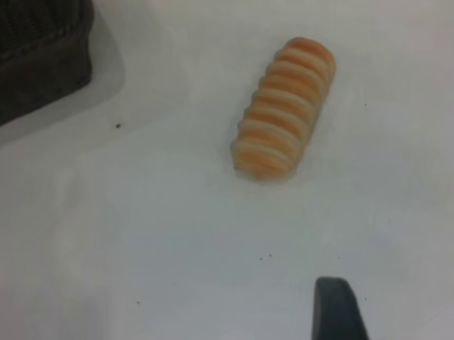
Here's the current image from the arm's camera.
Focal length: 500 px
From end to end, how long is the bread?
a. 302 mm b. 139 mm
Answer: b
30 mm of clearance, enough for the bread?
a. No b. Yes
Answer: a
